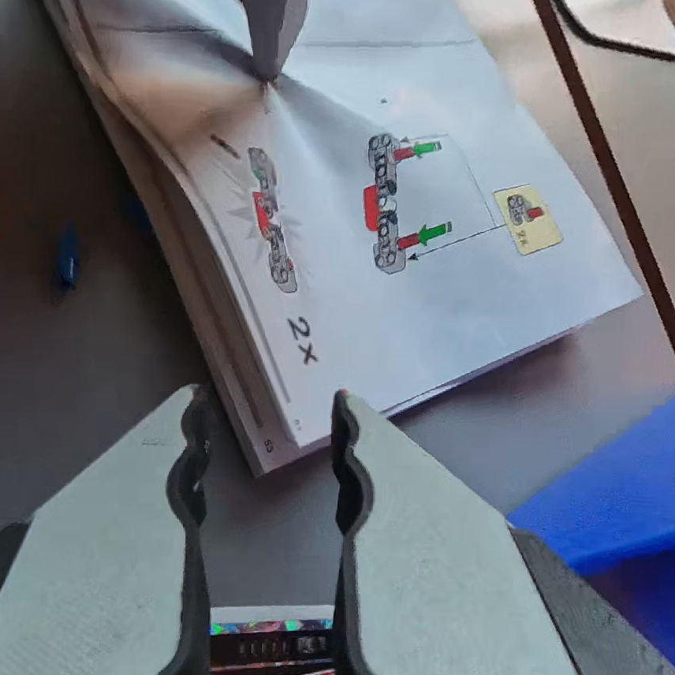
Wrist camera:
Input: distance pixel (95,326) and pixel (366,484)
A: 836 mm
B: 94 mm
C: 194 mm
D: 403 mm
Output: B: 94 mm
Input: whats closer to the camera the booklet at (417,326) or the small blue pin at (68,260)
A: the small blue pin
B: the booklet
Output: A: the small blue pin
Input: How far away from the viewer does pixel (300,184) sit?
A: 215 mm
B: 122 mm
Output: A: 215 mm
